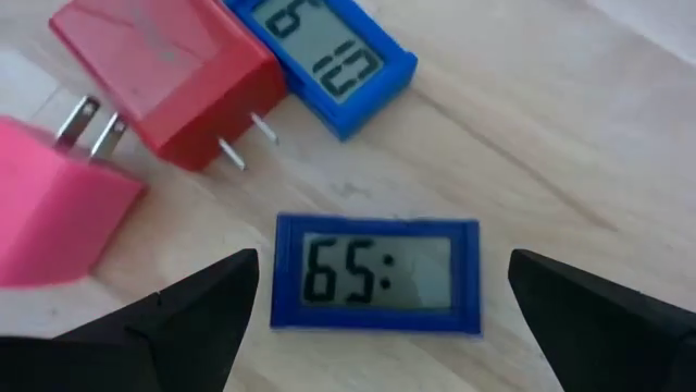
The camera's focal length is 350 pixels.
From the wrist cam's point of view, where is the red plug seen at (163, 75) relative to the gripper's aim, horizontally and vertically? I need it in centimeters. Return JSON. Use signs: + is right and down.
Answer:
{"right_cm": -6.2, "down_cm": -5.4}
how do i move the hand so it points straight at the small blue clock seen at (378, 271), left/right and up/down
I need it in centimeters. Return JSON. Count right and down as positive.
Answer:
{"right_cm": -0.2, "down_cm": 0.1}
